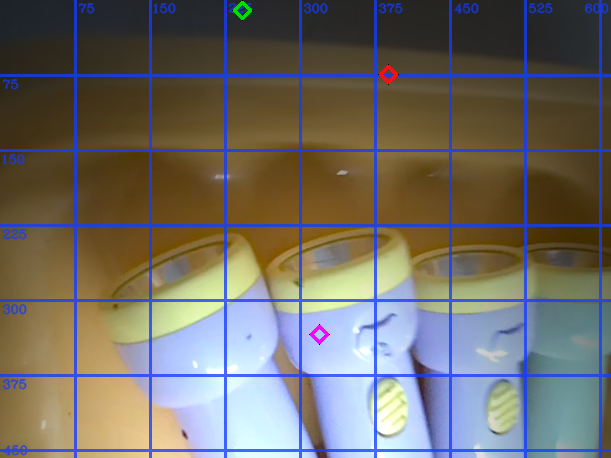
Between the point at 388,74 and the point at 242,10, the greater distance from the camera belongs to the point at 242,10.
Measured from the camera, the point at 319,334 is 15.4 cm away.
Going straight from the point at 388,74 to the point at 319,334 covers 7.2 cm.
